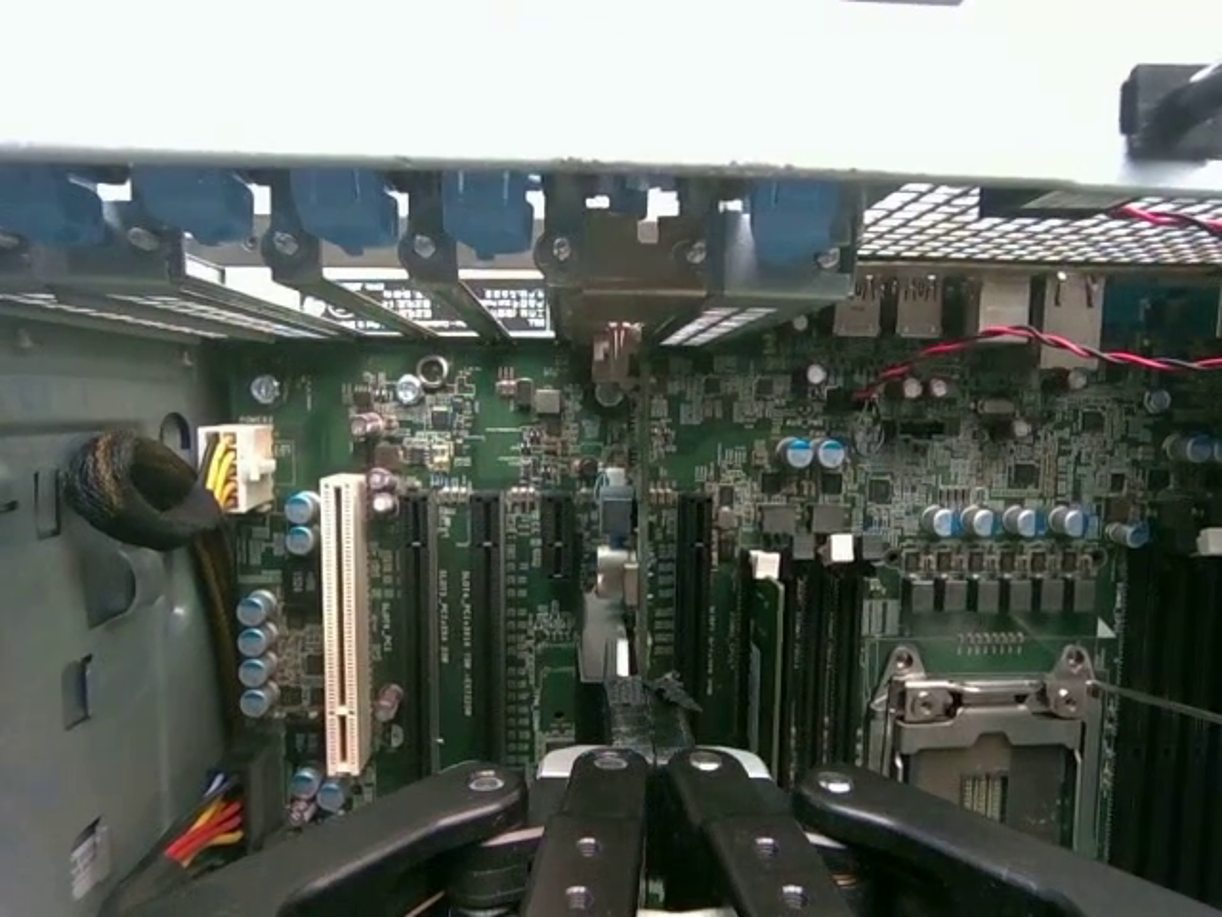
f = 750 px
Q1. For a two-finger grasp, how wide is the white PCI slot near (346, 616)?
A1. Roughly 0.013 m.

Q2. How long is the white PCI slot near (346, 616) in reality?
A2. Roughly 0.086 m.

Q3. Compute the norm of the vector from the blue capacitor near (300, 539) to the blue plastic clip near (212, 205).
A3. Roughly 0.133 m.

